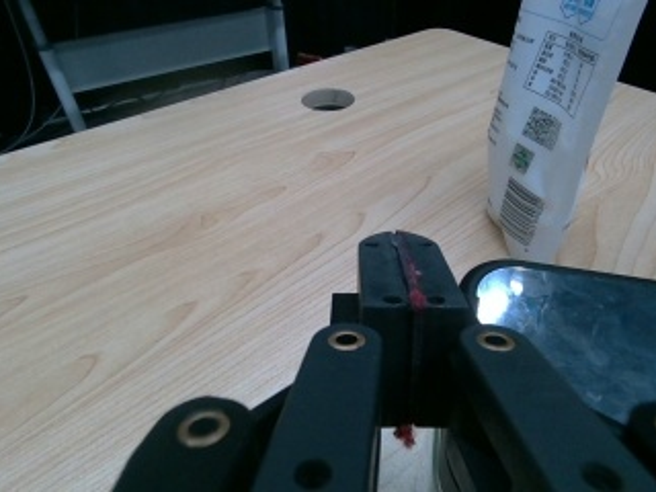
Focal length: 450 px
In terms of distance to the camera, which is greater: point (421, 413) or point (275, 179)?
point (275, 179)
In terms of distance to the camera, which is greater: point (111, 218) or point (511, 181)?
point (111, 218)
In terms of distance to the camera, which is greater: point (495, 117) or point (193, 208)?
point (193, 208)
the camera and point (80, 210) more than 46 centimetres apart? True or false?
False.
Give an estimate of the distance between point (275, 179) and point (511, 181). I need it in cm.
16.0
